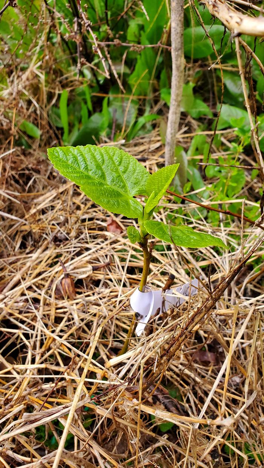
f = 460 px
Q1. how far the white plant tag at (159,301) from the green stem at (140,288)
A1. Roughly 0.036 metres.

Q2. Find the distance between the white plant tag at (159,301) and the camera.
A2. Roughly 0.438 metres.

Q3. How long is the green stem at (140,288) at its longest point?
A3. Roughly 0.101 metres.

